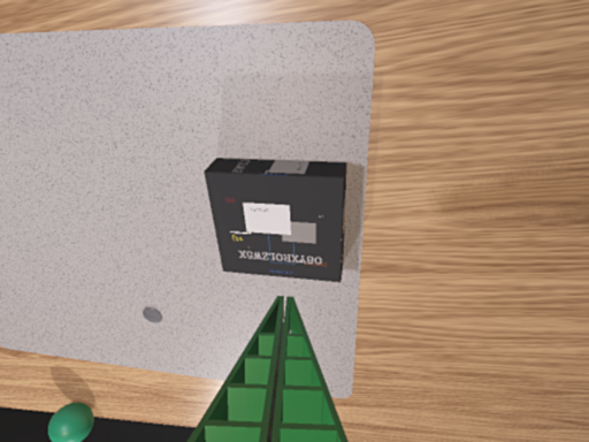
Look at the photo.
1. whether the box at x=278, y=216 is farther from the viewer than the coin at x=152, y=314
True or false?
False
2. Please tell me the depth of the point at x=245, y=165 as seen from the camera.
10.5 in
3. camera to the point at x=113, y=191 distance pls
12.6 in
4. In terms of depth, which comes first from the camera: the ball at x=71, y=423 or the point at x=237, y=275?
The point at x=237, y=275
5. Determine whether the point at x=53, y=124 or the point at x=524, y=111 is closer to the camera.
The point at x=524, y=111
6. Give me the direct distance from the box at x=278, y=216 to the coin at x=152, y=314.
8.8 in
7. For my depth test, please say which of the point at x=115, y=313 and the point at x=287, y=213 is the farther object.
The point at x=115, y=313
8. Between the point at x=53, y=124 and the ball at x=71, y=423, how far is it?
17.1 in
